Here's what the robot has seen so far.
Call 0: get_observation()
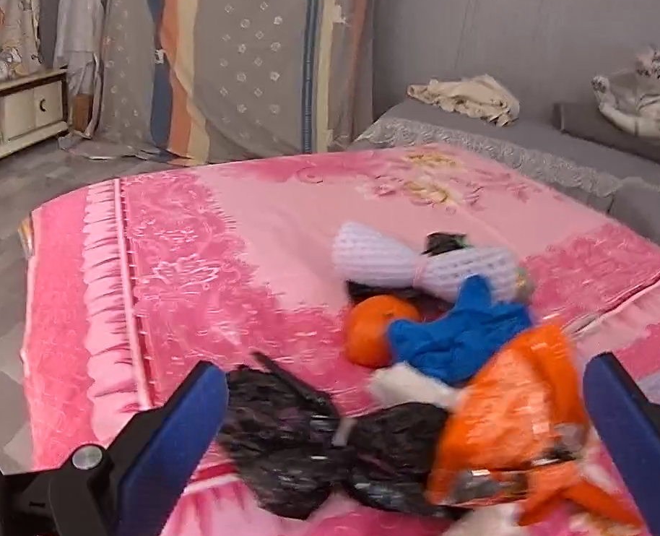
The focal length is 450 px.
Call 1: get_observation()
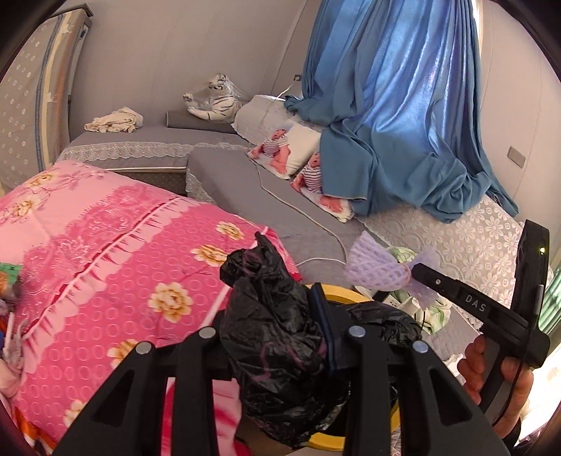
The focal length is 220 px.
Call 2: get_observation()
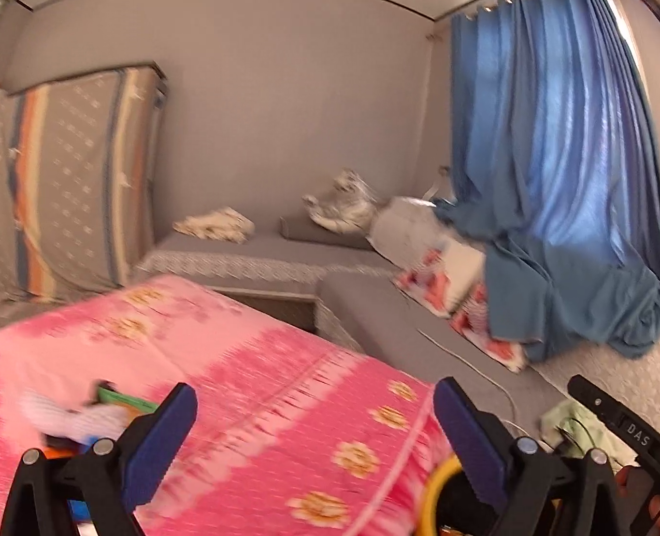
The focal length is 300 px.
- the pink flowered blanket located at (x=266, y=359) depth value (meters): 0.5
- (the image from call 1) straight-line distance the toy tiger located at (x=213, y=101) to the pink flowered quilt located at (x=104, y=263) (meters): 2.1
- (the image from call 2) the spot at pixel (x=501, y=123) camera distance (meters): 1.3
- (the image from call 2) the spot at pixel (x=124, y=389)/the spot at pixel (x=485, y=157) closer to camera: spot at pixel (x=124, y=389)
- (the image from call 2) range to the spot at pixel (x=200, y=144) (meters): 2.0
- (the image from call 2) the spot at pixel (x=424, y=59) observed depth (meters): 2.3
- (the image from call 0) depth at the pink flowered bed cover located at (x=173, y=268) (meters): 0.4
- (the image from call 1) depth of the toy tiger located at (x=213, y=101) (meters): 1.7
